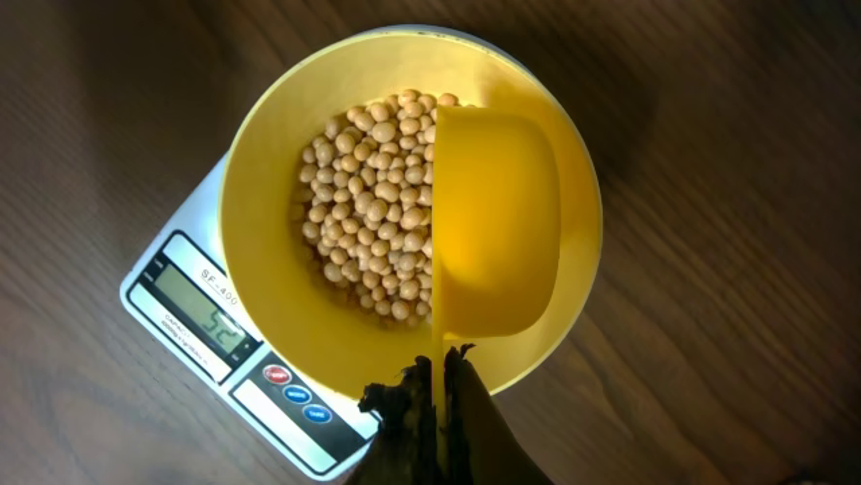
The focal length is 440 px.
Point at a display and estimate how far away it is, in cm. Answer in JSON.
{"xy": [175, 284], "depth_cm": 21.5}
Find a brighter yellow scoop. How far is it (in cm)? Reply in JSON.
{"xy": [494, 162], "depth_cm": 10.0}
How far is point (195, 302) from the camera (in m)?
0.216
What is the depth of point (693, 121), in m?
0.199
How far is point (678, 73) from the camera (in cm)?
19.6
